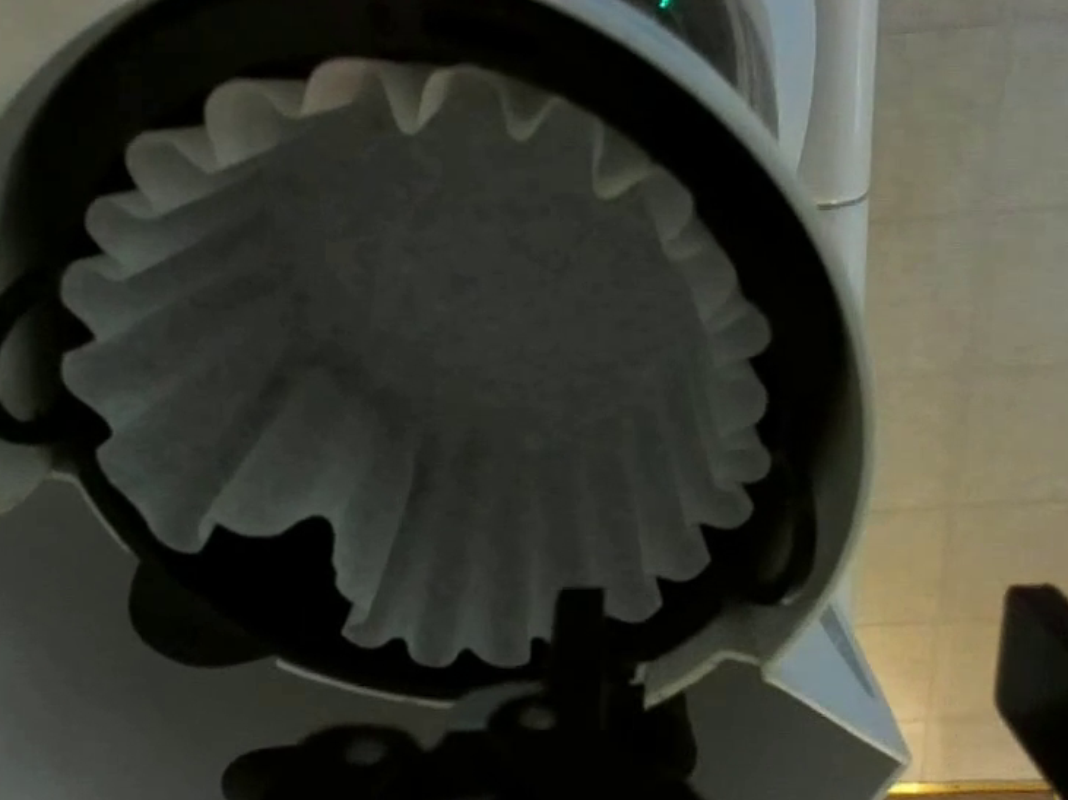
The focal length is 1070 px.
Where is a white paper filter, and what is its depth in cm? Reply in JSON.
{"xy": [430, 330], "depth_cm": 23.5}
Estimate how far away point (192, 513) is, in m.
0.204
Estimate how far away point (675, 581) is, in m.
0.208
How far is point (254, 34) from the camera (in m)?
0.143
